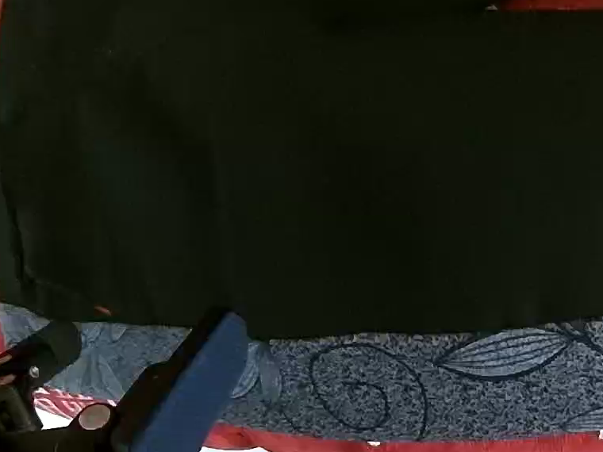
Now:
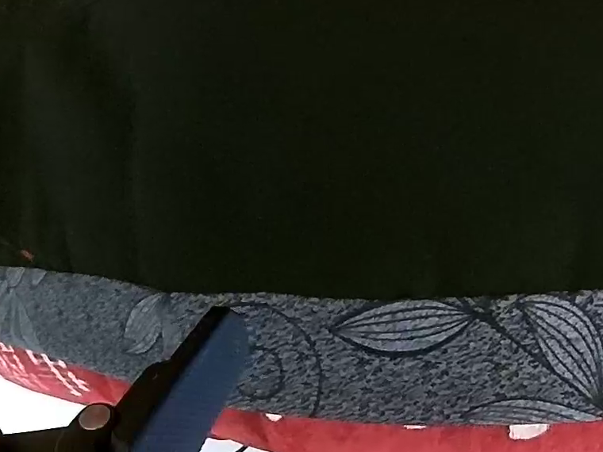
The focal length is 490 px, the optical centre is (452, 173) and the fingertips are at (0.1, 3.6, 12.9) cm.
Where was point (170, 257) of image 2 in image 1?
[265, 305]
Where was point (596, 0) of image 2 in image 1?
out of view
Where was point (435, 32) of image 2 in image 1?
[515, 74]
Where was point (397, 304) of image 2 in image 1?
[500, 335]
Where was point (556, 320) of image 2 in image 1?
out of view
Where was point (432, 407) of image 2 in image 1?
[532, 422]
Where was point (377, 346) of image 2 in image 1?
[480, 372]
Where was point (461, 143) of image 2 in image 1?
[551, 180]
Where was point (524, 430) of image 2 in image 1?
out of view
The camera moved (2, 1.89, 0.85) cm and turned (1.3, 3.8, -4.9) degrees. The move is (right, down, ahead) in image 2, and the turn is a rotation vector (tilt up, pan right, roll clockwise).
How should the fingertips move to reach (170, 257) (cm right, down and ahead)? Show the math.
Match in image 1: (265, 305)
Lens distortion: large, but it mostly cancels out here
With the camera's turn undone = (265, 305) rotated by (-1.3, -3.8, 4.9) degrees = (214, 303)
Parallax in y = 303 - 257 = 46 px
Pixels from centre = 303 - 173 = 130 px
Depth = (focal length * move down - pixels from centre * move ahead) / parallax = (490 * 1.89 - 130 * 0.85) / 46 = (926.1 - 110.5) / 46 = 815.6 / 46 = 17.7 cm
Right of the camera: about -11.7 cm
Down from the camera: about 3.5 cm
Offset = (right, down, depth) - fingertips = (-11.7, 3.5, 17.7) - (0.1, 3.6, 12.9) = (-11.8, -0.1, 4.8) cm
Between the fingers? no
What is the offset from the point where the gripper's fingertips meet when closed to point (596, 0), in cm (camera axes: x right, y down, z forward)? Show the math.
Match in image 1: out of view, so can't triangulate
Estimated depth: about 15.9 cm
Right of the camera: about 5.0 cm
Down from the camera: about -6.1 cm
Offset = (right, down, depth) - fingertips = (5.0, -6.1, 15.9) - (0.1, 3.6, 12.9) = (4.9, -9.7, 3.0) cm
Between the fingers? no
